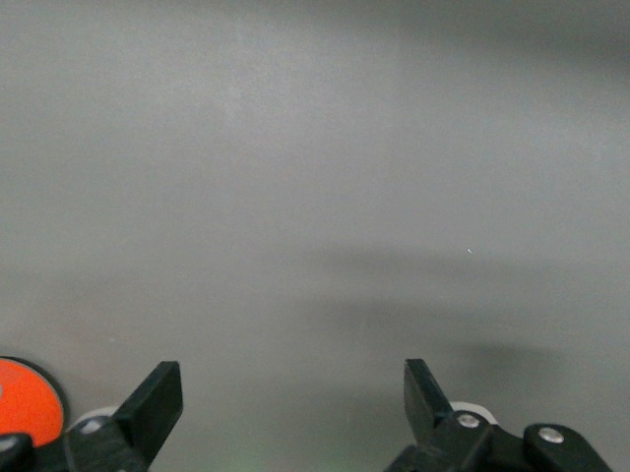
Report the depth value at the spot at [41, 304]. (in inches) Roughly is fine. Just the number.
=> 22
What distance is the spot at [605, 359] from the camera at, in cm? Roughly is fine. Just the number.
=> 58
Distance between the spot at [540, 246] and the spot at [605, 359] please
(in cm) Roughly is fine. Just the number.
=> 22
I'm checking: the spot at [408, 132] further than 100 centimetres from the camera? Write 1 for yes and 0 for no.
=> 0
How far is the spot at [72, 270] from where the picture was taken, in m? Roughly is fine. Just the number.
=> 0.55
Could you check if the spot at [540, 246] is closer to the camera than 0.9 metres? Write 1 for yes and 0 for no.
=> 1
